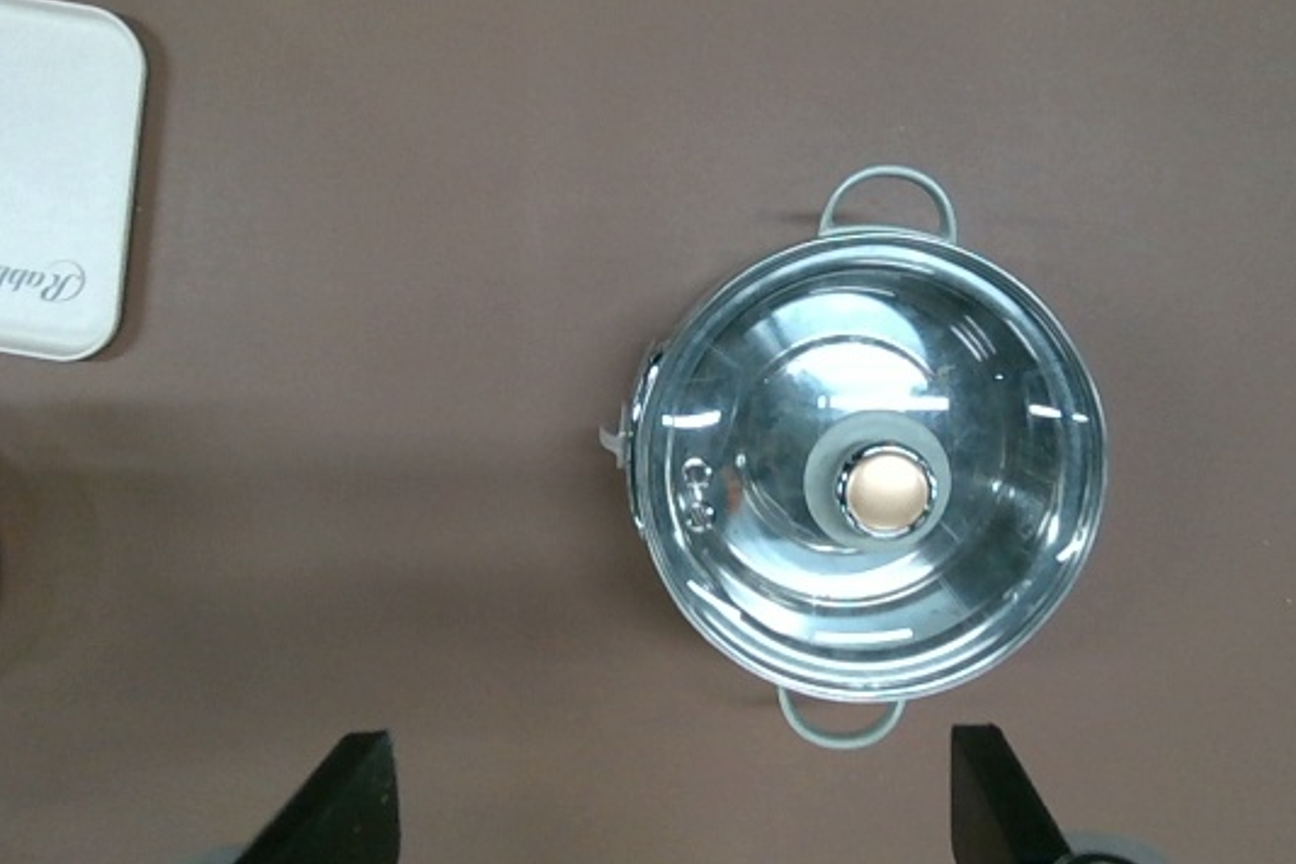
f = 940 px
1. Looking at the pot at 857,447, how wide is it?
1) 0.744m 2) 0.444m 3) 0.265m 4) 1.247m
3)
